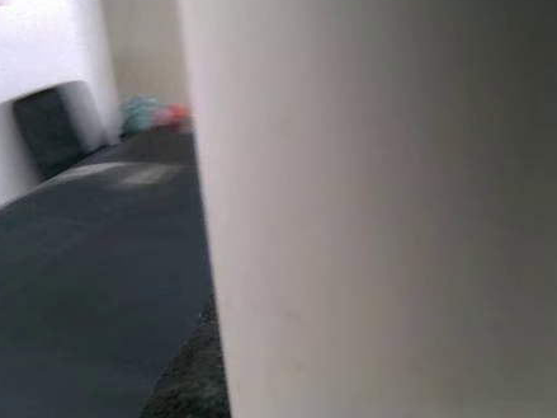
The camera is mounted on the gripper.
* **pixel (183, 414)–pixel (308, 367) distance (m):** 0.021
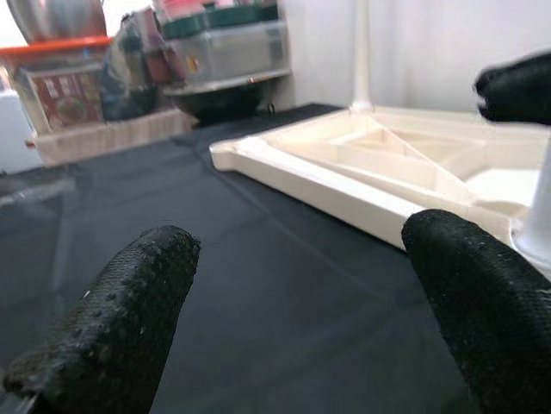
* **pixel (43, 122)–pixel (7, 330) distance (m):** 1.128
